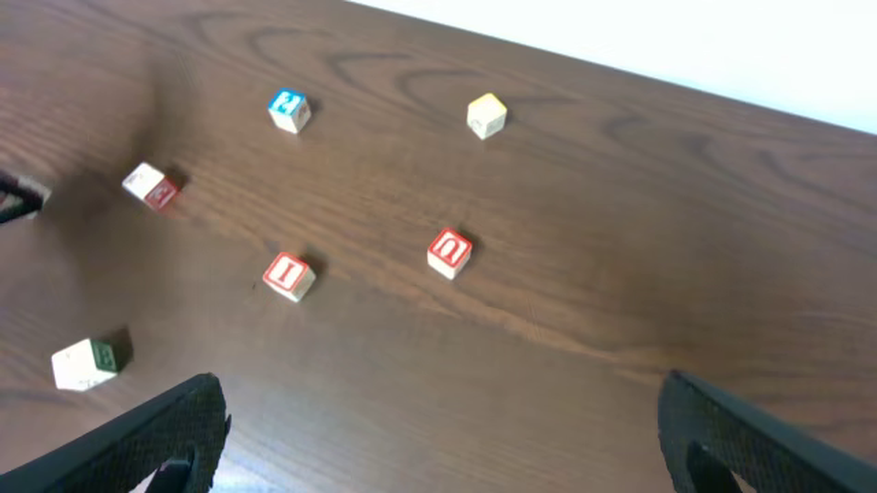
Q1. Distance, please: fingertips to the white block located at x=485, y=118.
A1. 40.8 cm.

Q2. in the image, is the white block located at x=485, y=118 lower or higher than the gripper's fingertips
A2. Higher.

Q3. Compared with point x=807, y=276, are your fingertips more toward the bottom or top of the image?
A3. Bottom.

